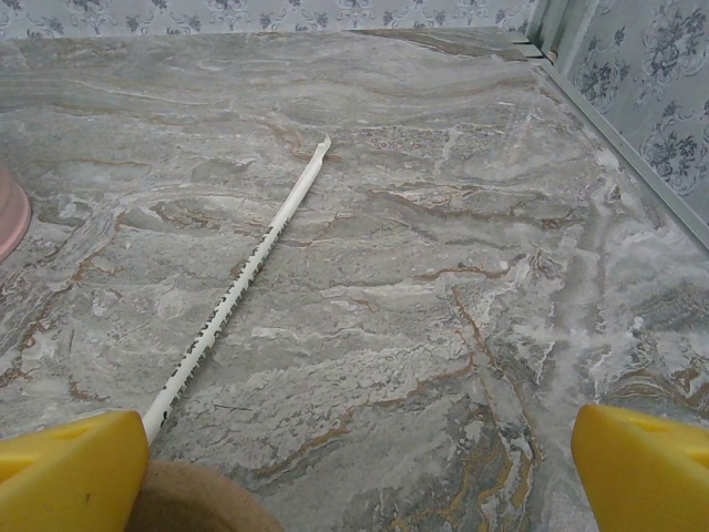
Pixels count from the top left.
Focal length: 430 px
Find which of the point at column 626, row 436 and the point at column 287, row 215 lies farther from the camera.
The point at column 287, row 215 sits farther back.

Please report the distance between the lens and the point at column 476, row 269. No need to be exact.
Roughly 210 millimeters from the viewpoint.

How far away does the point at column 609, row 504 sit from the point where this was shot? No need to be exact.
Around 83 millimeters.

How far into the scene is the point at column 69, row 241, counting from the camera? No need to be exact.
210 millimeters, roughly.

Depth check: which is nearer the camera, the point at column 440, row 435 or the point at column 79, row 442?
That's the point at column 79, row 442.

